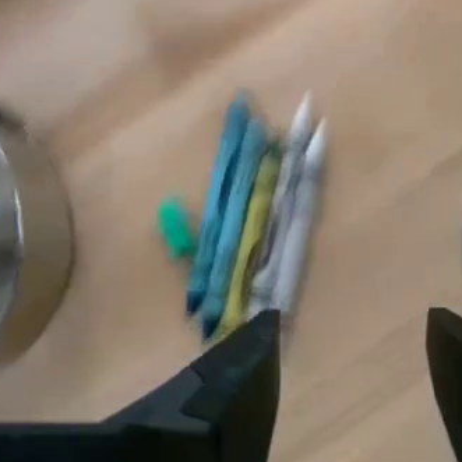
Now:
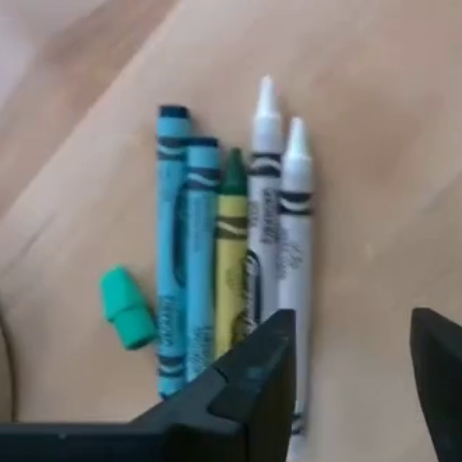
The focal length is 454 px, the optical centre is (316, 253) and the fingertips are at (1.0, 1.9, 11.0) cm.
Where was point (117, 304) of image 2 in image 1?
[172, 222]
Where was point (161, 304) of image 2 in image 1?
[204, 227]
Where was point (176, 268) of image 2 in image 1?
[220, 204]
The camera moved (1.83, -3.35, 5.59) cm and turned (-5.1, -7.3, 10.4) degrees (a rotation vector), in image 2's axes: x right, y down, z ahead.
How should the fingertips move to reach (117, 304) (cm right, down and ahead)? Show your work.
In image 1: (172, 222)
Lens distortion: small
Without the rotation = (172, 222) rotated by (5.1, 7.3, -10.4) degrees = (226, 204)
Parallax in x = 226 - 117 = 109 px
Pixels from centre = 226 - 316 = -90 px
Depth = (focal length * move right - pixels from centre * move ahead) / parallax = (454 * 1.83 - (-90) * 5.59) / 109 = (830.82 - (-503.1)) / 109 = 1333.92 / 109 = 12.2 cm
Right of the camera = (x - centre x) * depth / focal length = (117 - 316) * 12.2 / 454 = -5.3 cm
Down from the camera = (y - centre y) * depth / focal length = (304 - 253) * 12.2 / 454 = 1.4 cm
From the fingertips = (right, down, depth) - fingertips = (-5.3, 1.4, 12.2) - (1.0, 1.9, 11.0) = (-6.3, -0.5, 1.2) cm
Would closing now pinch that exact spot? no
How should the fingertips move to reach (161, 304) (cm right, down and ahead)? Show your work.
In image 1: (204, 227)
Lens distortion: small
Without the rotation = (204, 227) rotated by (5.1, 7.3, -10.4) degrees = (257, 203)
Parallax in y = 203 - 304 = -101 px
Pixels from centre = 203 - 253 = -50 px
Depth = (focal length * move down - pixels from centre * move ahead) / parallax = (454 * (-3.35) - (-50) * 5.59) / (-101) = (-1520.9 - (-279.5)) / (-101) = -1241.4 / (-101) = 12.3 cm
Right of the camera = (x - centre x) * depth / focal length = (161 - 316) * 12.3 / 454 = -4.2 cm
Down from the camera = (y - centre y) * depth / focal length = (304 - 253) * 12.3 / 454 = 1.4 cm
From the fingertips = (right, down, depth) - fingertips = (-4.2, 1.4, 12.3) - (1.0, 1.9, 11.0) = (-5.2, -0.5, 1.3) cm
Would closing now pinch that exact spot? no
